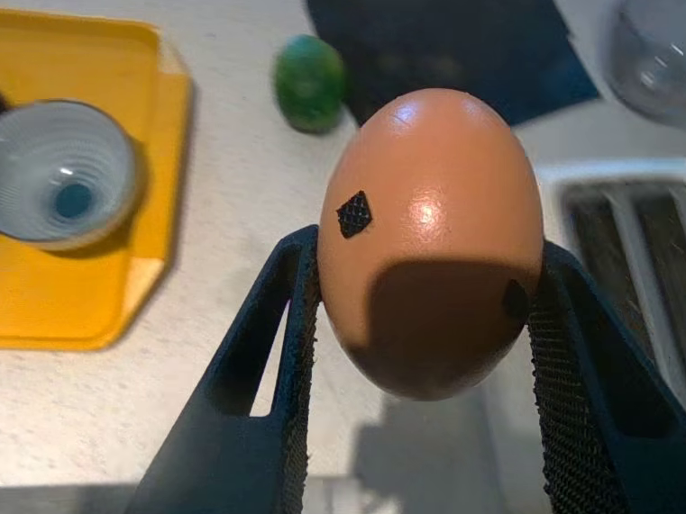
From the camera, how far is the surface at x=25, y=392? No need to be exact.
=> The surface at x=25, y=392 sits about 423 millimetres away.
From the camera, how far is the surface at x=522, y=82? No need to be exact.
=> The surface at x=522, y=82 sits about 561 millimetres away.
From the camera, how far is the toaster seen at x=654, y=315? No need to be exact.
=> The toaster seen at x=654, y=315 sits about 304 millimetres away.
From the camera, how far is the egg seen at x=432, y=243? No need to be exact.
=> The egg seen at x=432, y=243 sits about 91 millimetres away.
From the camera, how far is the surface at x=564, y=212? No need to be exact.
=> The surface at x=564, y=212 sits about 326 millimetres away.
